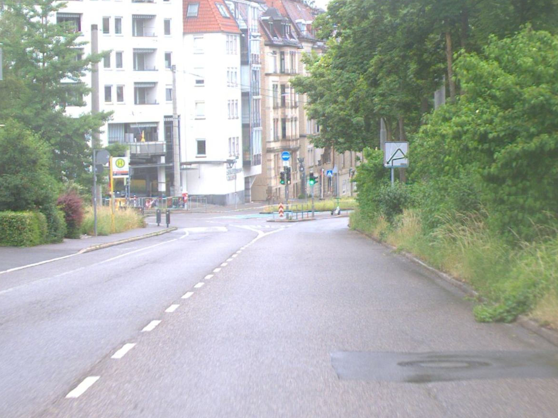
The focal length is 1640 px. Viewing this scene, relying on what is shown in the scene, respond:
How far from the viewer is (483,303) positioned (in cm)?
2206

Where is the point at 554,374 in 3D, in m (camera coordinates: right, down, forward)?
(2.35, 1.40, 13.93)

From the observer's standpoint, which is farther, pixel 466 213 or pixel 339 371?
pixel 466 213

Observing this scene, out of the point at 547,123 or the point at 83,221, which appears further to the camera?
the point at 83,221

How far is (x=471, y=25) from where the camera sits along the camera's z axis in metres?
38.7

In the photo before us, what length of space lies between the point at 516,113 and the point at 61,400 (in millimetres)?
11690

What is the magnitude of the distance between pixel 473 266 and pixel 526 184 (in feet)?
15.4

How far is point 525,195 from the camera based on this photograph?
23.2 meters

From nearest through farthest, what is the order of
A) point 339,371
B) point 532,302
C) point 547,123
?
point 339,371, point 532,302, point 547,123

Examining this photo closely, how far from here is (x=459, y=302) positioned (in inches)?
898

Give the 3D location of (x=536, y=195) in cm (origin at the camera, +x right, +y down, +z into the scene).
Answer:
(363, -19, 2304)

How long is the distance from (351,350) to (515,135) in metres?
7.83

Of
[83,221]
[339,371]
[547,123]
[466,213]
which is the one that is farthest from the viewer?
[83,221]

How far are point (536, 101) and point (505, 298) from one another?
2734 mm

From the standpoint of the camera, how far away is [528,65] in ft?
79.6

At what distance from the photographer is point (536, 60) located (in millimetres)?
22920

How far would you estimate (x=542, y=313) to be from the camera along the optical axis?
1897 centimetres

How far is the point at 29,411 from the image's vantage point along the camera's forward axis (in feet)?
37.9

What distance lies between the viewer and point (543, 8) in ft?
88.1

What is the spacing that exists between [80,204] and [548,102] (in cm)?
4136

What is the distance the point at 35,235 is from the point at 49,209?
1752mm

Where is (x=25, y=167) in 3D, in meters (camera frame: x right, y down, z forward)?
(-8.06, -1.33, 52.29)

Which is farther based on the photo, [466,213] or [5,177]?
[5,177]
